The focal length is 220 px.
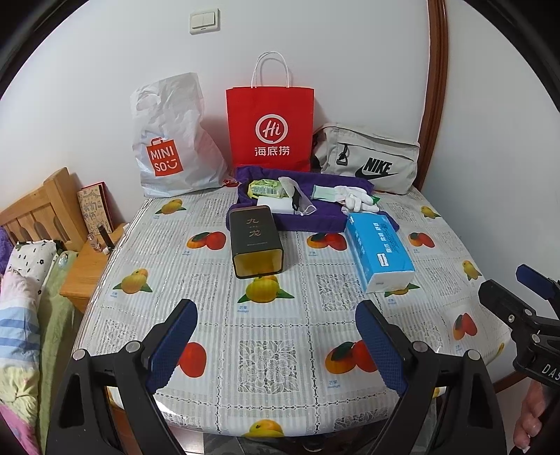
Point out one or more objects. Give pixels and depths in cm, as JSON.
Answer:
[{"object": "white Miniso bag", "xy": [171, 144], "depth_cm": 42.2}, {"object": "purple cloth", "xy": [315, 219], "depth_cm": 43.2}, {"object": "dark tea tin", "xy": [255, 242], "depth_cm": 33.6}, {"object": "green wipes packet", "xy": [264, 188], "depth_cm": 47.6}, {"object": "blue tissue pack", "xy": [380, 253], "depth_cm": 32.9}, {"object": "fruit-print table", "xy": [272, 354], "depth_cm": 26.6}]

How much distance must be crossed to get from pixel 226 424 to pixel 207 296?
203mm

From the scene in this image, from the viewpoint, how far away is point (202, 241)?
42.6cm

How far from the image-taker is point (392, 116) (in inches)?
23.66

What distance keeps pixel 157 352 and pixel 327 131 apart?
0.633 meters

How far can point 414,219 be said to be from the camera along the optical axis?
504 millimetres

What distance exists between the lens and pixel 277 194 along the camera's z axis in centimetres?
46.9

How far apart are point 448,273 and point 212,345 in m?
0.490

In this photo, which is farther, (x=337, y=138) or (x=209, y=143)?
(x=337, y=138)

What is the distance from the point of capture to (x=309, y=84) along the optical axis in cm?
52.8

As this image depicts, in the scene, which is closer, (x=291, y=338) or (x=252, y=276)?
(x=291, y=338)

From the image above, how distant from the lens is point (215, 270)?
0.373m

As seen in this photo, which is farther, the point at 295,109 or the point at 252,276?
the point at 295,109

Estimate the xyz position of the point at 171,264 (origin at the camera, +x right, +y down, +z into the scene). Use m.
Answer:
(-0.202, 0.040, 0.378)

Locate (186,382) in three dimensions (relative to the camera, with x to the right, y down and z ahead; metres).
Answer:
(-0.121, 0.186, 0.226)

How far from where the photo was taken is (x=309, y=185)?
58.2 centimetres

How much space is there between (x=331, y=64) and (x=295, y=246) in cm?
58.0

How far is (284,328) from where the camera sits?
295 millimetres
